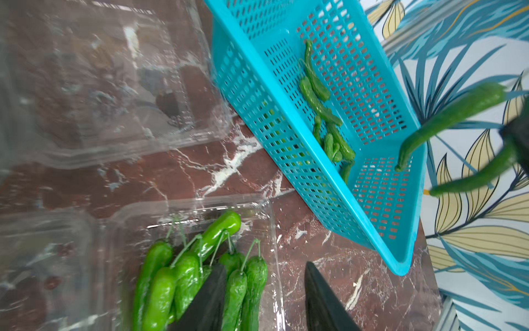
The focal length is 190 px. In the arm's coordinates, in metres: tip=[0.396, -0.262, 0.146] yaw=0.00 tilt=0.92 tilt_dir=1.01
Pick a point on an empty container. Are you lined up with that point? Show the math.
Empty container: at (99, 86)
Where the gripper would land if it went straight down: (202, 247)
Gap right in the image ≈ -0.100 m
Gap up in the image ≈ 0.138 m
Image right, in the arm's axes = (cos(yaw), sin(yaw)) = (cos(0.00), sin(0.00)) = (1.000, 0.000)
Image up, in the arm's axes = (-sin(yaw), cos(yaw)) = (0.000, 1.000)
Move = gap right × image right + gap up × image up = -0.100 × (1.000, 0.000) + 0.138 × (0.000, 1.000) = (-0.100, 0.138) m
New position = tip + move = (0.396, -0.262) + (-0.100, 0.138) = (0.296, -0.124) m
Distance to move = √((-0.100)² + 0.138²) = 0.170 m
Lined up (within 0.02 m)? 0.170 ≥ 0.02, so no
